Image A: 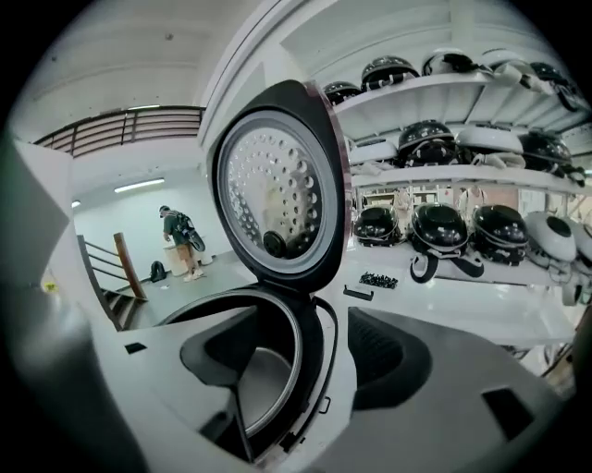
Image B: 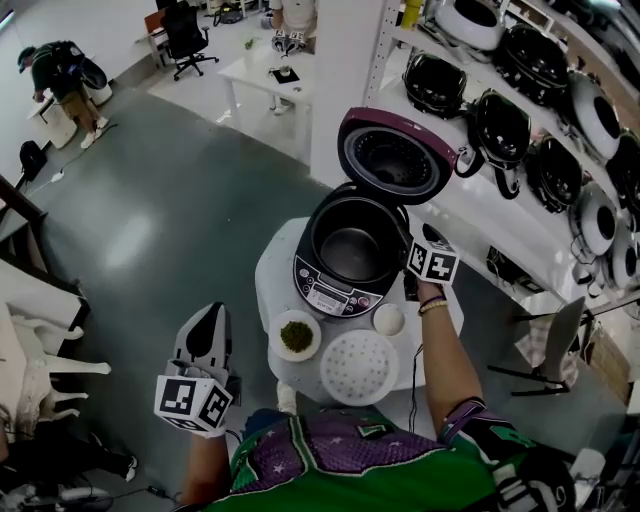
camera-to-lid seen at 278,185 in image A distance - 16.7 centimeters
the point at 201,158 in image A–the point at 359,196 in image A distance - 318.0 centimeters
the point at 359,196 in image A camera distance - 124.1 centimeters
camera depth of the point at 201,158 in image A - 235.7 centimeters
